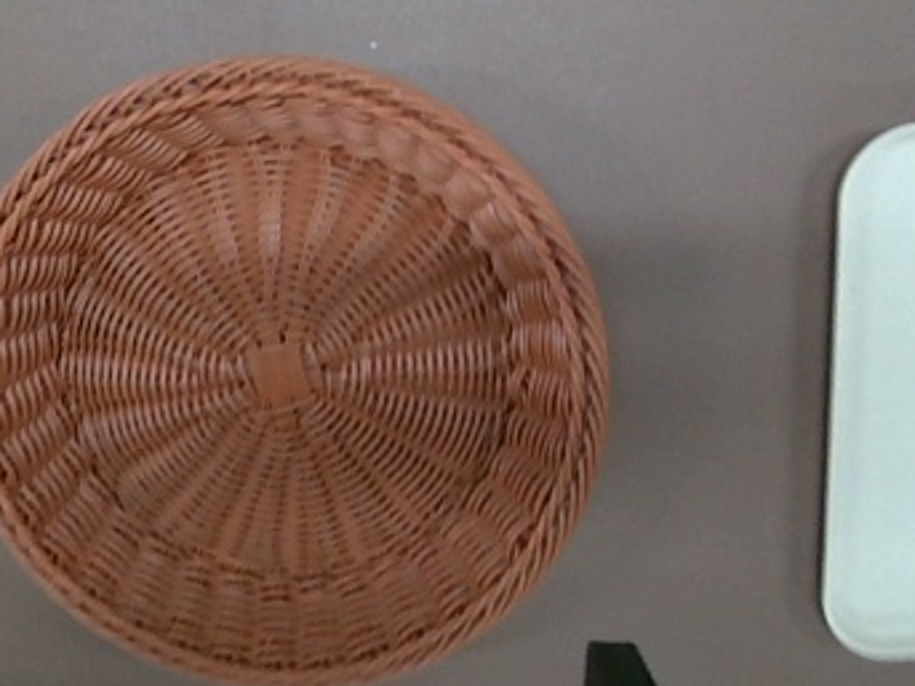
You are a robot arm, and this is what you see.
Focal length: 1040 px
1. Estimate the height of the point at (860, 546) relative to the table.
Approximately 0.0 inches
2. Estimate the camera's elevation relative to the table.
Approximately 19.3 inches
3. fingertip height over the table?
Approximately 13.6 inches
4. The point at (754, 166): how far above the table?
Approximately 0.0 inches
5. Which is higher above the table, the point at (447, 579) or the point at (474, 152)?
The point at (474, 152)
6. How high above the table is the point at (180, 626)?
Approximately 1.8 inches
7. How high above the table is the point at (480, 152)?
Approximately 2.4 inches
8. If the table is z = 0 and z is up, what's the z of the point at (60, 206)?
Approximately 1.7 inches
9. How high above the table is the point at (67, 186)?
Approximately 1.9 inches
